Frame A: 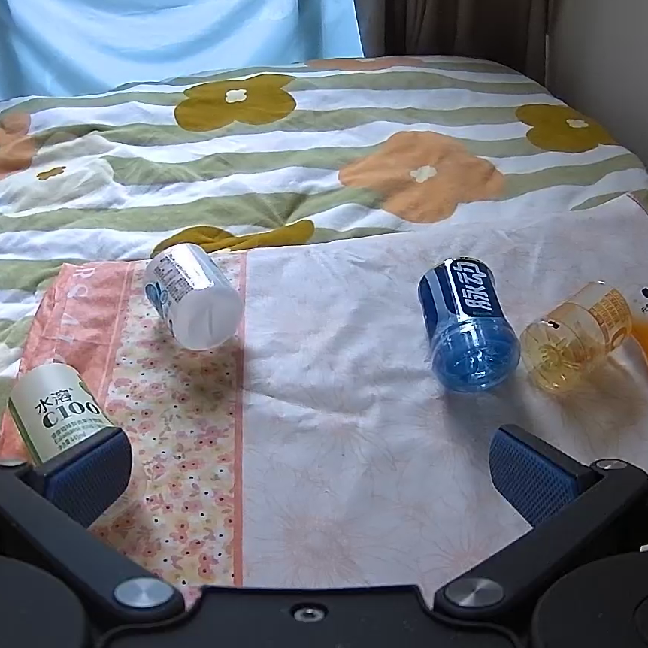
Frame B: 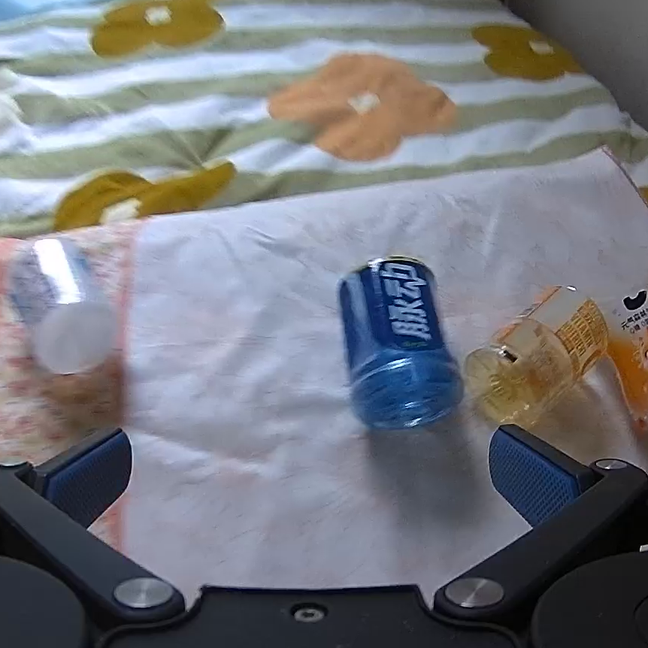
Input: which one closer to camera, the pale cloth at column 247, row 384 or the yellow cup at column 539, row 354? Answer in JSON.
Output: {"value": "yellow cup"}
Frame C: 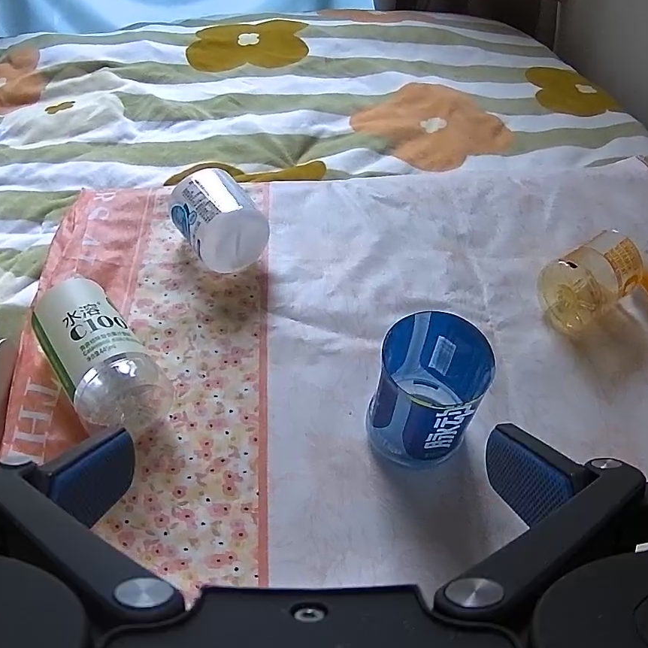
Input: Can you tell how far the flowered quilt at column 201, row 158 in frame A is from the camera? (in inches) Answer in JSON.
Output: {"value_in": 40.5}
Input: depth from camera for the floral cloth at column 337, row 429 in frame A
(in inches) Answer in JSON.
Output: {"value_in": 15.5}
